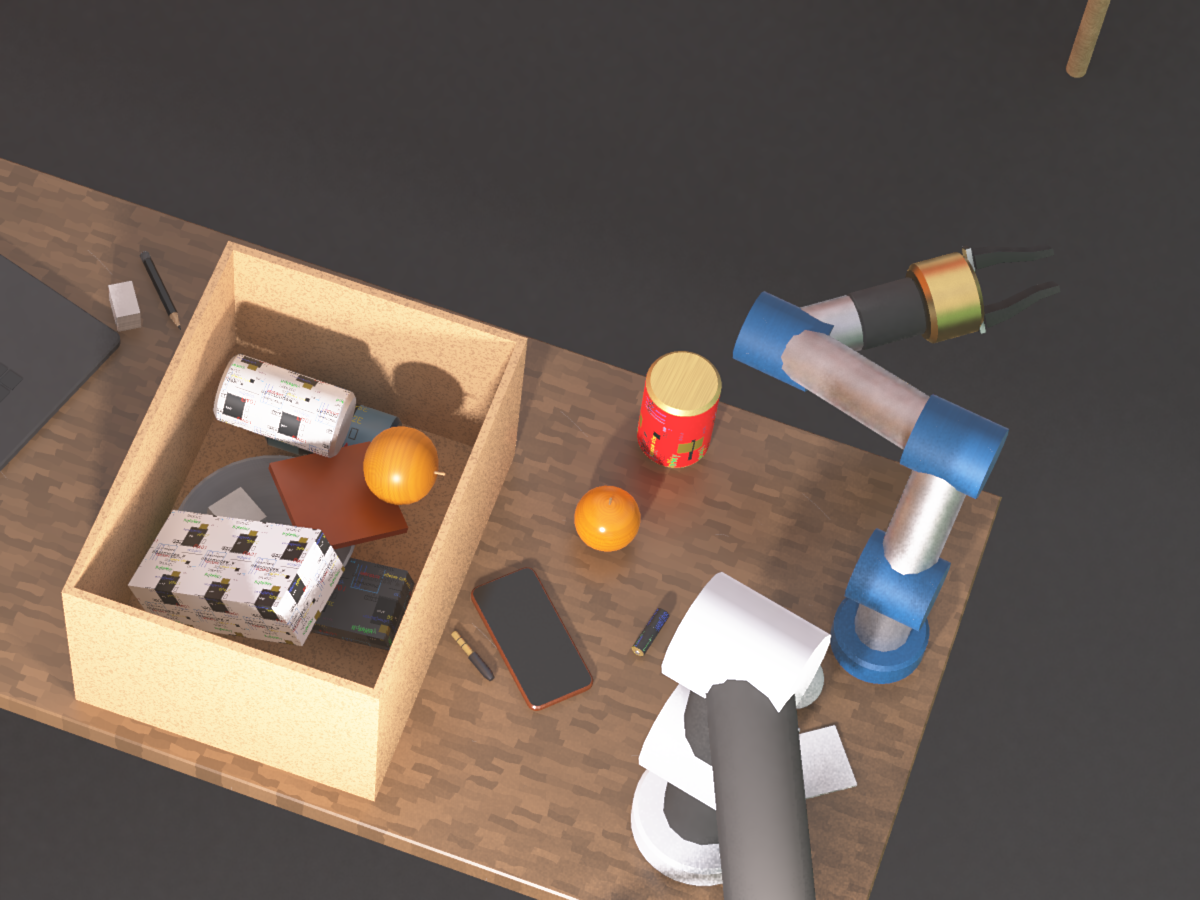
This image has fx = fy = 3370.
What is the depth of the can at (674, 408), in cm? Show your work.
Actual span: about 7.2 cm
Edges: (642, 403), (715, 416)
Span in the image = sqrt((715 - 642)^2 + (416 - 403)^2) = 74 px
Depth = focal length * actual span / span in the image = 3370 * 7.2 / 74 = 327.9 cm
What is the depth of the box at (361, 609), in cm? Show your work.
Actual span: about 7.8 cm
Edges: (350, 641), (377, 564)
Span in the image = sqrt((377 - 350)^2 + (641 - 564)^2) = 82 px
Depth = focal length * actual span / span in the image = 3370 * 7.8 / 82 = 320.6 cm
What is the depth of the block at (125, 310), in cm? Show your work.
Actual span: about 4.6 cm
Edges: (119, 283), (130, 328)
Span in the image = sqrt((130 - 119)^2 + (328 - 283)^2) = 46 px
Depth = focal length * actual span / span in the image = 3370 * 4.6 / 46 = 337.0 cm
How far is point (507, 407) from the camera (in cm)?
317.9
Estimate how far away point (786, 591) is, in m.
3.298
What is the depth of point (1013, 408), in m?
4.355
